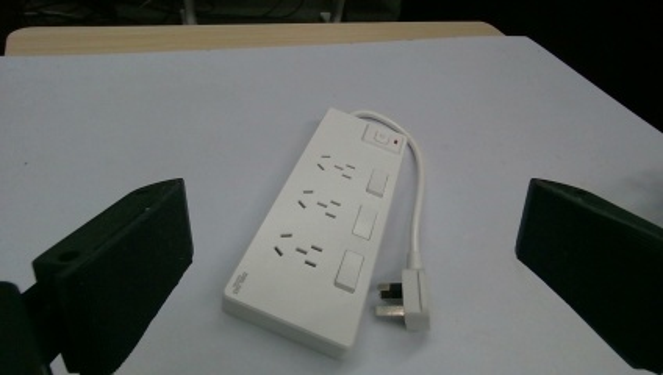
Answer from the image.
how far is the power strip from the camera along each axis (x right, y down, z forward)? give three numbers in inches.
(0.0, 1.2, 9.8)
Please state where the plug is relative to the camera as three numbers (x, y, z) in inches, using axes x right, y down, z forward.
(2.0, 2.9, 8.6)
